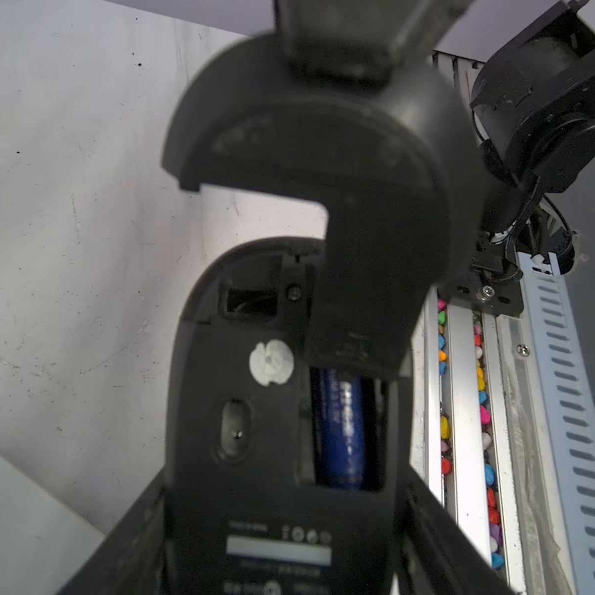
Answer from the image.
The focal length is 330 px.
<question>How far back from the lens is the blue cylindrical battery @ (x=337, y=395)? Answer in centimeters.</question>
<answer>7.6 cm from the camera.</answer>
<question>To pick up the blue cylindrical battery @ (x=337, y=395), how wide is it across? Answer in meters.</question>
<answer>I'd say 0.011 m.</answer>
